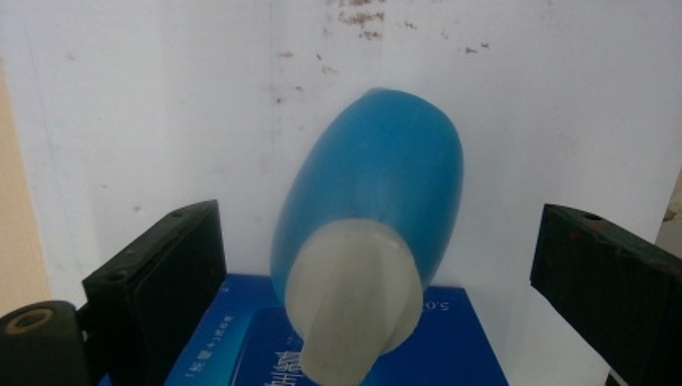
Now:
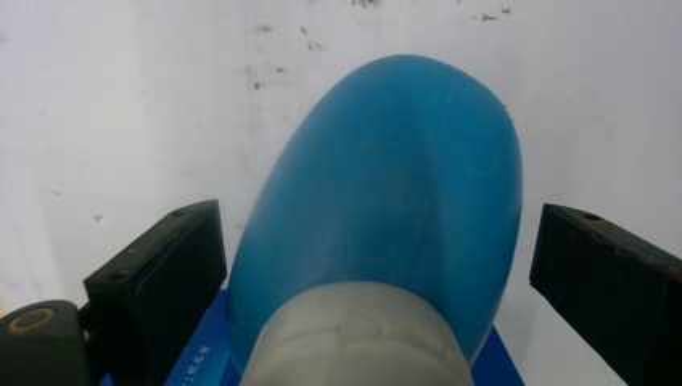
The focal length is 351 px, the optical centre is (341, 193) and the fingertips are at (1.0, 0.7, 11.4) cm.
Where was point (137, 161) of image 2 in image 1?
[174, 161]
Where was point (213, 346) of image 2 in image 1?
[236, 316]
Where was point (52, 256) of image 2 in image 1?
[95, 241]
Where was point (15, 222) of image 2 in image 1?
[66, 211]
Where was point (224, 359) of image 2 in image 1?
[243, 329]
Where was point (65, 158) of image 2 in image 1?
[113, 157]
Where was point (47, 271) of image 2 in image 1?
[90, 254]
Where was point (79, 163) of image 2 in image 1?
[125, 161]
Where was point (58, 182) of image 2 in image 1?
[106, 177]
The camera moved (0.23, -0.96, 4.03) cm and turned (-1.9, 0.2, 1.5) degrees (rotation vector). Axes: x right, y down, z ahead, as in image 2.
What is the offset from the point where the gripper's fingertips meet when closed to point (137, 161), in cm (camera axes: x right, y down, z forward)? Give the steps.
In image 1: (174, 161)
Lens distortion: small
With the camera's turn undone = (174, 161) rotated by (1.9, -0.2, -1.5) degrees = (171, 154)
Shift in x = 171 - 137 = 34 px
Pixels from centre = 171 - 341 = -170 px
Depth = (focal length * move right - pixels from centre * move ahead) / shift = (351 * 0.23 - (-170) * 4.03) / 34 = (80.73 - (-685.1)) / 34 = 765.83 / 34 = 22.5 cm
Right of the camera = (x - centre x) * depth / focal length = (137 - 341) * 22.5 / 351 = -13.1 cm
Down from the camera = (y - centre y) * depth / focal length = (161 - 193) * 22.5 / 351 = -2.1 cm
Offset = (right, down, depth) - fingertips = (-13.1, -2.1, 22.5) - (1.0, 0.7, 11.4) = (-14.1, -2.8, 11.1) cm
Between the fingers? no
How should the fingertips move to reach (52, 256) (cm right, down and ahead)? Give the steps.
In image 1: (95, 241)
Lens distortion: small
With the camera's turn undone = (95, 241) rotated by (1.9, -0.2, -1.5) degrees = (95, 236)
Shift in x = 95 - 52 = 43 px
Pixels from centre = 95 - 341 = -246 px
Depth = (focal length * move right - pixels from centre * move ahead) / shift = (351 * 0.23 - (-246) * 4.03) / 43 = (80.73 - (-991.38)) / 43 = 1072.11 / 43 = 24.9 cm
Right of the camera: about -20.8 cm
Down from the camera: about 4.5 cm
Offset = (right, down, depth) - fingertips = (-20.8, 4.5, 24.9) - (1.0, 0.7, 11.4) = (-21.8, 3.8, 13.5) cm
Between the fingers? no
